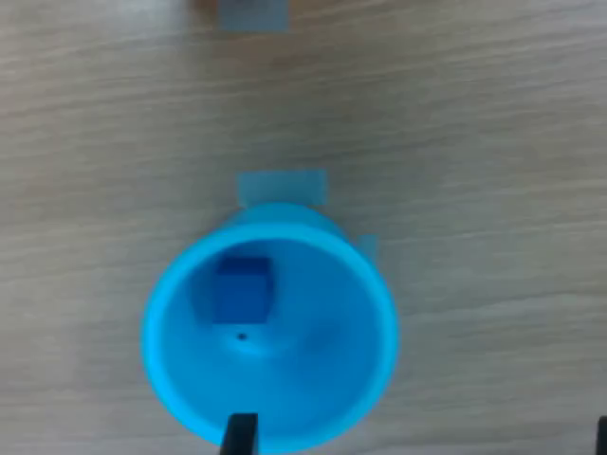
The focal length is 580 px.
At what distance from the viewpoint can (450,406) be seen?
0.320 meters

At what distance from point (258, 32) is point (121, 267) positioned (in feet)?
0.441

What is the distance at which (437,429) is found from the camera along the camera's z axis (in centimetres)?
32.4

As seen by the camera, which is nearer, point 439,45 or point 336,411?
point 336,411

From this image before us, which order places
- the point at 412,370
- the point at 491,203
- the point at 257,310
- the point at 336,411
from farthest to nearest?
the point at 412,370 → the point at 491,203 → the point at 257,310 → the point at 336,411

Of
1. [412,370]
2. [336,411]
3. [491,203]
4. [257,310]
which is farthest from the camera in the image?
[412,370]

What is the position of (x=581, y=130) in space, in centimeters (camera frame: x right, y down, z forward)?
(13.4, -4.7, 28.1)

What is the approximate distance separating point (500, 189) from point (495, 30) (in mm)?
74

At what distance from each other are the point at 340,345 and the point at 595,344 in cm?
14.2

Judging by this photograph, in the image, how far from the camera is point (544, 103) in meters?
0.277

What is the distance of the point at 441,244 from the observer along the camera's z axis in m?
0.295

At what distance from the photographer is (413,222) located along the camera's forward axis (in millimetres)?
292

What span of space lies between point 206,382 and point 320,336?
6.2 cm

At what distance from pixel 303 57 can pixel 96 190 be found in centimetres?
11.9

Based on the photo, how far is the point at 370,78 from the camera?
27.3cm

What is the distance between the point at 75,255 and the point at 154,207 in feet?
0.157

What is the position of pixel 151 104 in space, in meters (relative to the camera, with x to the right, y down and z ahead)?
(-0.071, -0.059, 0.275)

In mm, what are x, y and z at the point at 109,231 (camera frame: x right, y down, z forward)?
(-96, 1, 291)

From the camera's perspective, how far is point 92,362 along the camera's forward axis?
31.0 cm

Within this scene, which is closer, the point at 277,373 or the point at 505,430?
the point at 277,373

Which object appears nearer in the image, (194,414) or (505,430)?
(194,414)

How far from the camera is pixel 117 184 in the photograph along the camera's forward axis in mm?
285

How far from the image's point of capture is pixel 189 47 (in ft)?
0.879
